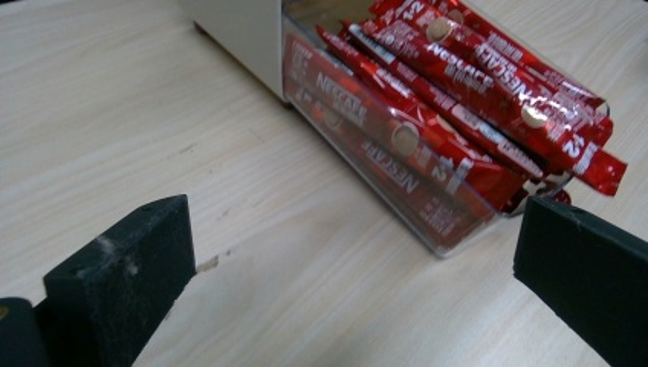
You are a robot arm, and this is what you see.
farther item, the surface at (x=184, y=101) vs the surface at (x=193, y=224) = the surface at (x=184, y=101)
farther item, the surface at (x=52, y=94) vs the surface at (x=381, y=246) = the surface at (x=52, y=94)
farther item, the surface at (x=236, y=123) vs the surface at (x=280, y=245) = the surface at (x=236, y=123)
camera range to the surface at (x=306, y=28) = 20.3 cm
